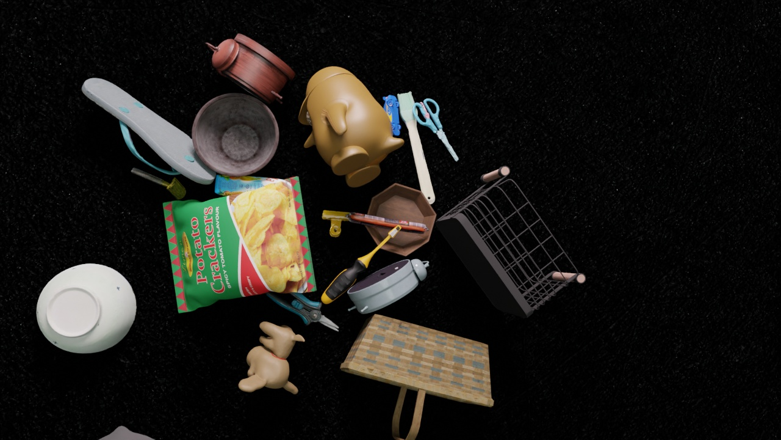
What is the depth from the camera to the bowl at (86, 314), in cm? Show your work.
Edges: (35, 308), (136, 308)
True span parallel to the image plane ≈ 16.8 cm
Span in the image = 136 − 35 = 101 px
Focal length ≈ 560 px
Depth = focal length × true span ÷ span in the image = 560 × 16.8 ÷ 101 = 93.1 cm
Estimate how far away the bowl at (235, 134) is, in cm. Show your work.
Edges: (192, 134), (279, 134)
True span parallel to the image plane ≈ 15.4 cm
Span in the image = 279 − 192 = 87 px
Depth = focal length × true span ÷ span in the image = 560 × 15.4 ÷ 87 = 99.1 cm
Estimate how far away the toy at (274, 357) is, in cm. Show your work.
Edges: (271, 322), (271, 388)
True span parallel to the image plane ≈ 11.3 cm
Span in the image = 388 − 322 = 66 px
Depth = focal length × true span ÷ span in the image = 560 × 11.3 ÷ 66 = 95.9 cm
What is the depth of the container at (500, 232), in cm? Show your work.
Edges: (468, 195), (543, 304)
True span parallel to the image plane ≈ 23.3 cm
Span in the image = √((543 − 468)² + (304 − 195)²) = 132 px
Depth = focal length × true span ÷ span in the image = 560 × 23.3 ÷ 132 = 98.8 cm
